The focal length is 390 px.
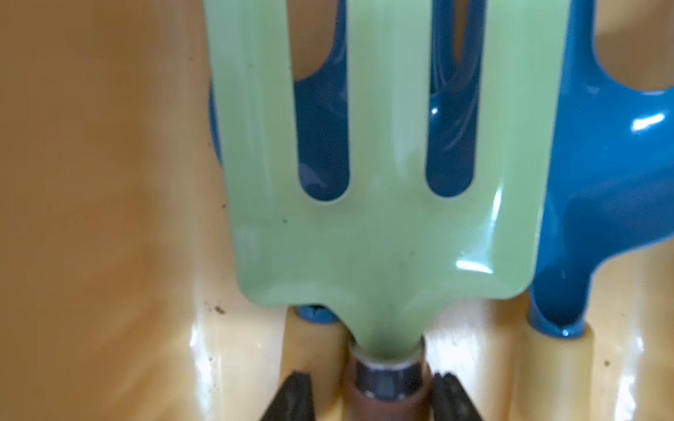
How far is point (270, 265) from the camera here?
9.5cm

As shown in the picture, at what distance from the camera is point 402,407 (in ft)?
0.313

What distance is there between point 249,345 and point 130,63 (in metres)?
0.076

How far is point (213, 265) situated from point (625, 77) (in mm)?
115

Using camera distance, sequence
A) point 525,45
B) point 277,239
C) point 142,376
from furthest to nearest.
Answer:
point 142,376, point 277,239, point 525,45

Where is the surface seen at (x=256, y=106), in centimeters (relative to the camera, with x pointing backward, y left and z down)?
(-8.2, 1.6, -2.0)

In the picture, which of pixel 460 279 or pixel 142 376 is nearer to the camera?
pixel 460 279

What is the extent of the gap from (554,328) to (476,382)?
3.2 cm

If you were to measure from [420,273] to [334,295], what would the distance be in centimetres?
2.1

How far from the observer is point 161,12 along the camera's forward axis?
97 mm

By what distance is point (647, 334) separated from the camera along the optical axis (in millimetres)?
104

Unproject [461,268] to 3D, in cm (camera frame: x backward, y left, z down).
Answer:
(-8.4, -2.7, 1.1)

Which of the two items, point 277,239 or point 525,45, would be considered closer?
point 525,45

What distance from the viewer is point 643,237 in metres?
0.095

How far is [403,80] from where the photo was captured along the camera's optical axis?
75 mm

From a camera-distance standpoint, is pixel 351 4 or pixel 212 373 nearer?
pixel 351 4

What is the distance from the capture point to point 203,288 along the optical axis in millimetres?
116

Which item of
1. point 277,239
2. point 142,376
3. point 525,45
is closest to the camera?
point 525,45

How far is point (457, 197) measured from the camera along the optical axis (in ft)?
0.263

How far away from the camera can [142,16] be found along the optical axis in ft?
0.313

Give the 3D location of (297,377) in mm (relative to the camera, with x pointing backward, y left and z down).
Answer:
(-95, 8, 35)

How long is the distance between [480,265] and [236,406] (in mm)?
83

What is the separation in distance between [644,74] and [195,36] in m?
0.110
